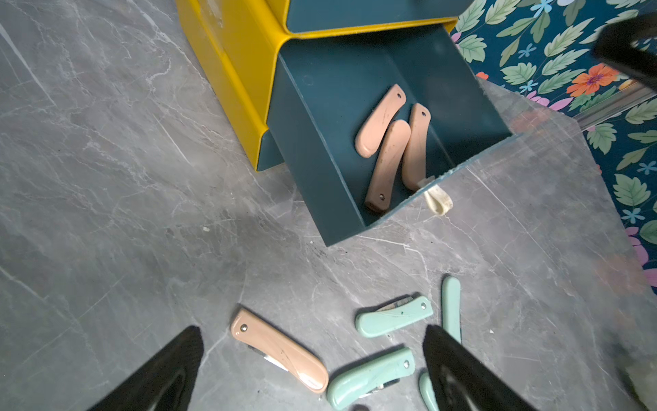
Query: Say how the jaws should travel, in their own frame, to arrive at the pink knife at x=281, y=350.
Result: 3.2 centimetres to the left, 10.9 centimetres down and 6.5 centimetres forward
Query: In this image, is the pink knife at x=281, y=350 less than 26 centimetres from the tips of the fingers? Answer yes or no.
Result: yes
